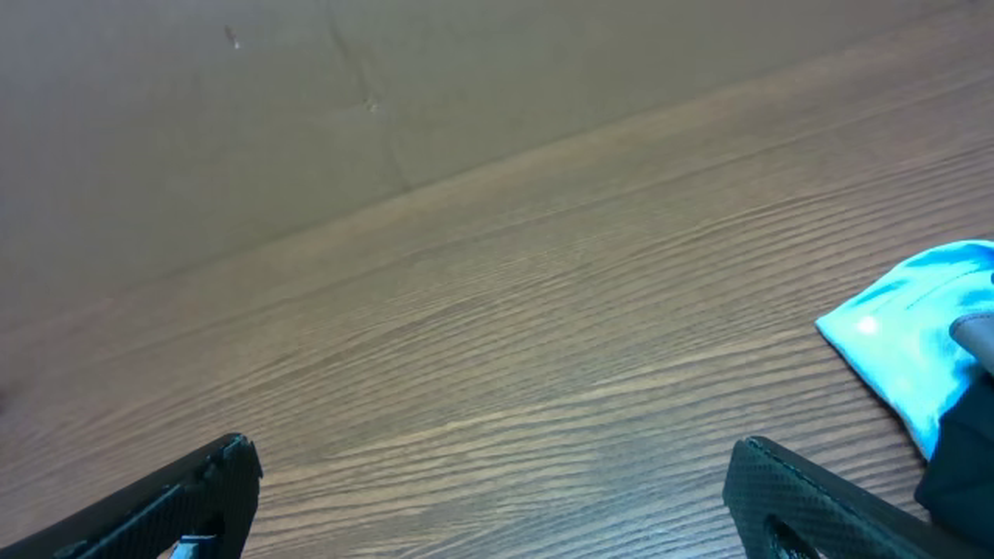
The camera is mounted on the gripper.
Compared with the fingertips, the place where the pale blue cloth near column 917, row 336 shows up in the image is higher.
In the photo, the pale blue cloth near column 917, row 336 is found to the right of the gripper.
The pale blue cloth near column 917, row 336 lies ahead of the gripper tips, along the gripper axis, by 5.5 in.
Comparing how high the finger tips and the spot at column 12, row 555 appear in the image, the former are higher.
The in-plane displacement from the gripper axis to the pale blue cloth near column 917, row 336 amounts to 8.2 in right and 2.2 in down.
